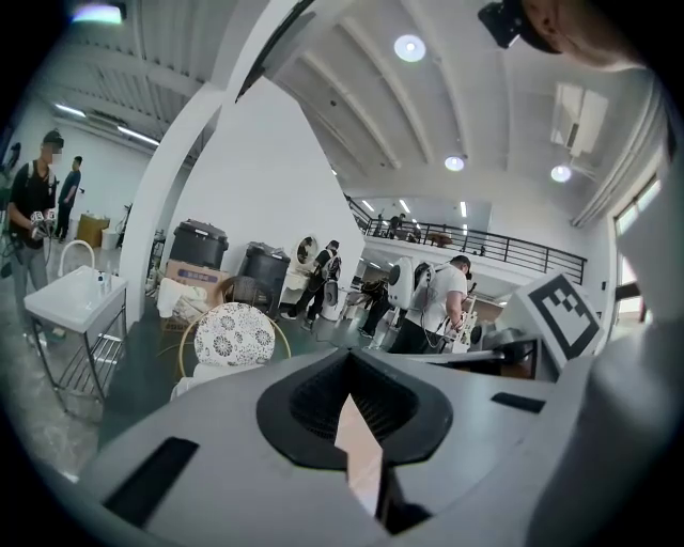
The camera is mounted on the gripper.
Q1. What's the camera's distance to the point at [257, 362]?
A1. The point at [257, 362] sits about 676 millimeters away.

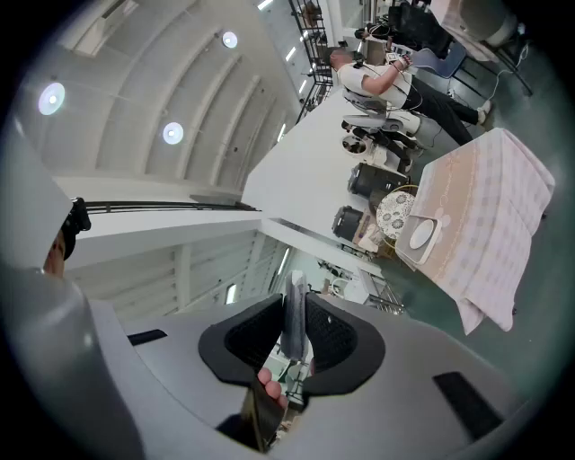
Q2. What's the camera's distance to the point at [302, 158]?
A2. The point at [302, 158] sits about 2891 millimeters away.

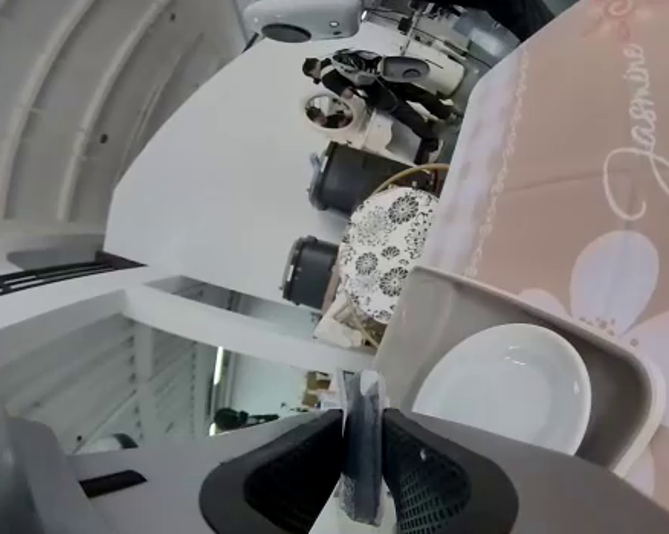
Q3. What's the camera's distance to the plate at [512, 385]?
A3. The plate at [512, 385] sits about 111 millimeters away.

